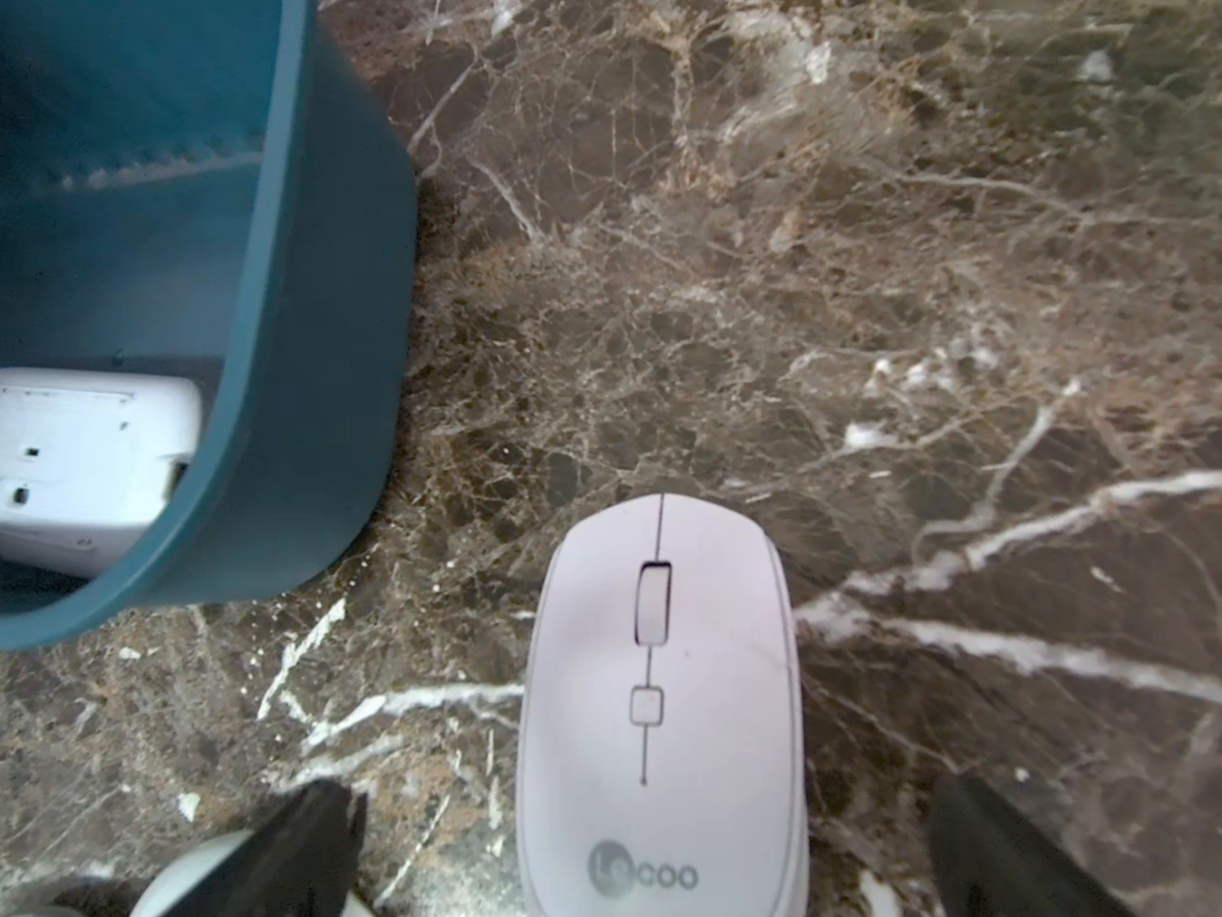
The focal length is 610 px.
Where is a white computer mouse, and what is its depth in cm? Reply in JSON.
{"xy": [662, 718], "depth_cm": 11.8}
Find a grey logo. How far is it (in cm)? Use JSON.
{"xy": [614, 869], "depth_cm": 11.2}
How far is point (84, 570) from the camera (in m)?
0.18
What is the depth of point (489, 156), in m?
0.19
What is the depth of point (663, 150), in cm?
17.6
